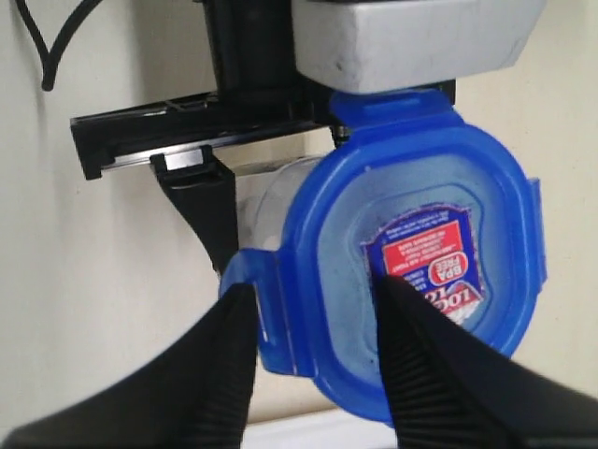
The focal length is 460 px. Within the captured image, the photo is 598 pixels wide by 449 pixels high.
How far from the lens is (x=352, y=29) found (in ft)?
0.348

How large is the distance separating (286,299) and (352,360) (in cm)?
2.5

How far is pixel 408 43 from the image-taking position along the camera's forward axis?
112 mm

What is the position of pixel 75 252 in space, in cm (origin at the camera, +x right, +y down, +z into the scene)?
(-12.1, 2.5, 25.3)

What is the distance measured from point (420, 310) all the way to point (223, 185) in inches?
3.67

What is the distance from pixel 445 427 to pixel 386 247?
0.063 metres

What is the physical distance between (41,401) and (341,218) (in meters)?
0.220

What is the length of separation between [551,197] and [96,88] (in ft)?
1.272

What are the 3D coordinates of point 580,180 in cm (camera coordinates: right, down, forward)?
(27.0, -2.5, 44.3)

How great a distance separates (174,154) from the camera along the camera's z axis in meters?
0.163

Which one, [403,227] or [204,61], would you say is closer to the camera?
[403,227]

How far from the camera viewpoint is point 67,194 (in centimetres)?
24.9

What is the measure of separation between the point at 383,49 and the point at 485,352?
7.0cm

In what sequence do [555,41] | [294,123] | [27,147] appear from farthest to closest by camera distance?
1. [555,41]
2. [27,147]
3. [294,123]

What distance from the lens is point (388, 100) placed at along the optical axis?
0.428 ft

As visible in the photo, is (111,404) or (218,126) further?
(218,126)

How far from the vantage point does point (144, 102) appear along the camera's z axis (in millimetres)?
263

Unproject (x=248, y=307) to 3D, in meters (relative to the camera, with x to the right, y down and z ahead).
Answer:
(-0.011, 0.022, 0.101)

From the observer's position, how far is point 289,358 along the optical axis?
12.2cm

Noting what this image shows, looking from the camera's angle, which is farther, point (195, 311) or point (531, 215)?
point (195, 311)

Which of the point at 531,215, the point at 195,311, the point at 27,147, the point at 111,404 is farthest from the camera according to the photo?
the point at 195,311

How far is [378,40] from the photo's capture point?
0.108 metres

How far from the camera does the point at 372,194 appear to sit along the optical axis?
4.86 inches
